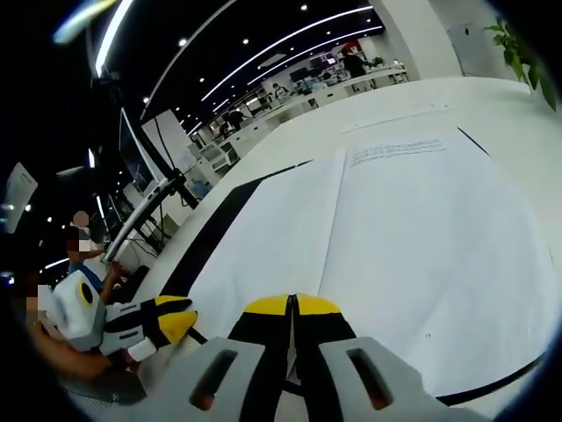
What depth does the camera see the spot at pixel 212,168 at?
approx. 312.6 cm
How long would a straight line from the spot at pixel 212,168 to the spot at pixel 267,238 be?
approx. 334.2 cm
How far is the spot at pixel 248,197 from me, looking through this camera?
approx. 34.5 cm
Please compare the spot at pixel 267,238 and the spot at pixel 298,90 and say which is nearer to the camera.
the spot at pixel 267,238
Check which of the spot at pixel 349,69 and the spot at pixel 312,133 is farther from the camera.
the spot at pixel 349,69
